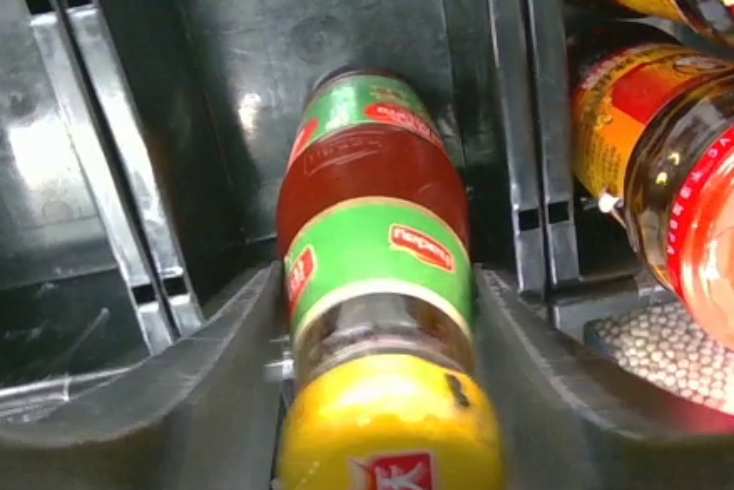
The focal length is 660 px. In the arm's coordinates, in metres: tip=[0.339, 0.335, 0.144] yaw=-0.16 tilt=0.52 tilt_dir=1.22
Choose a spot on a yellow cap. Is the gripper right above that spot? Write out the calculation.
Yellow cap: pixel (392, 462)
Spot straight below the gripper: (378, 286)
Offset right in the picture ≈ -0.004 m
Offset up in the picture ≈ 0.002 m
Picture right, in the arm's axes = (cos(yaw), sin(yaw)) = (cos(-0.16), sin(-0.16)) = (0.987, -0.159)
Picture up, in the arm's axes = (-sin(yaw), cos(yaw)) = (0.159, 0.987)
Move = offset right × picture right + offset up × picture up = -0.004 × (0.987, -0.159) + 0.002 × (0.159, 0.987) = (-0.004, 0.003) m
Goal = tip + move = (0.339, 0.335) + (-0.004, 0.003) = (0.335, 0.338) m
Length of the move = √((-0.004)² + 0.003²) = 0.005 m
Lined up (within 0.02 m)? 0.005 < 0.02, so yes
